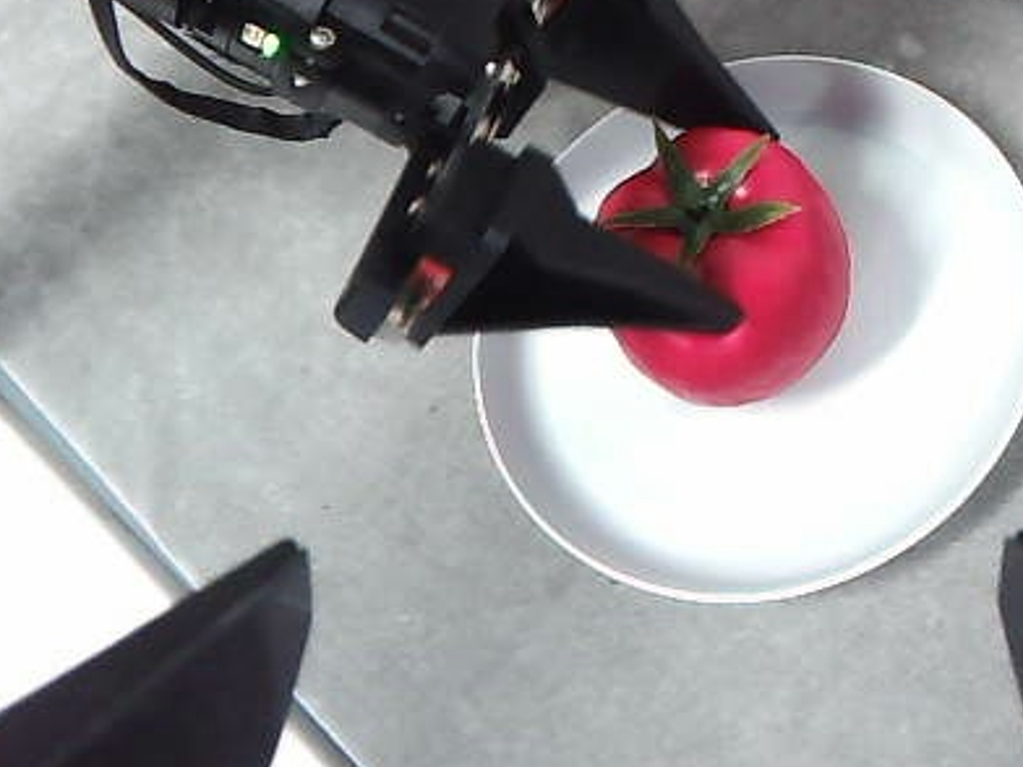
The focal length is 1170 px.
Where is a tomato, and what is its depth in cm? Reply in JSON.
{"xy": [765, 283], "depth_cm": 32.8}
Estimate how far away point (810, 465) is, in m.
0.36
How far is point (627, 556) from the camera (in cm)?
35.8
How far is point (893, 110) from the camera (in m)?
0.39
